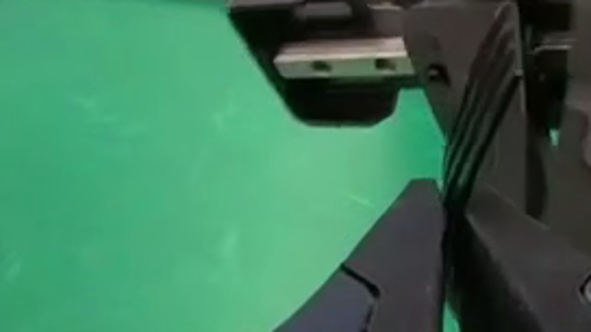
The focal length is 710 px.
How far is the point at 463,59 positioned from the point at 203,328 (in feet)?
0.66

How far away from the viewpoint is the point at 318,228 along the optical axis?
14.29 inches

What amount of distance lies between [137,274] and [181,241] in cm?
2.6

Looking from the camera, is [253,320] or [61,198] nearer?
[253,320]

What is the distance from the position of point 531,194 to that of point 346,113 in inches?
3.68

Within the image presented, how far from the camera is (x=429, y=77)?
0.17 metres

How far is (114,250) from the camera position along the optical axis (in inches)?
14.07

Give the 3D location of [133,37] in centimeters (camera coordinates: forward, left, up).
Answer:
(50.1, 11.1, 9.0)

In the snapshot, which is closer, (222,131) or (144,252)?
(144,252)

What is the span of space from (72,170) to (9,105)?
0.08 metres

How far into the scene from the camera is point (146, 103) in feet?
1.46

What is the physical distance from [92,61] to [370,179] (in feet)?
0.69

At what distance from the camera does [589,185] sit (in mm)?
138

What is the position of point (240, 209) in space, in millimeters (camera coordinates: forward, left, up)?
(376, 27, -22)

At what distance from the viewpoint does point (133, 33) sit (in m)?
0.51

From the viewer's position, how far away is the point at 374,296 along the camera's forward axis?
0.07 metres

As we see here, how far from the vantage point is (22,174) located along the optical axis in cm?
39.9

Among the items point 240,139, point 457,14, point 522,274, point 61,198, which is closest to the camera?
point 522,274

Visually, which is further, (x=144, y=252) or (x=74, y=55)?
(x=74, y=55)

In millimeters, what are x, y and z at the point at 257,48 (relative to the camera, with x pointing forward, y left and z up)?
(207, 11, 35)

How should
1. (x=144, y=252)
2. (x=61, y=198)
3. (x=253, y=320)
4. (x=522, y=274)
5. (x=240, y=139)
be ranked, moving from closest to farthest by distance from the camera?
(x=522, y=274) → (x=253, y=320) → (x=144, y=252) → (x=61, y=198) → (x=240, y=139)

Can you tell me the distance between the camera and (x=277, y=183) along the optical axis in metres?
0.39

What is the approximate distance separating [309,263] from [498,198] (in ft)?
0.83
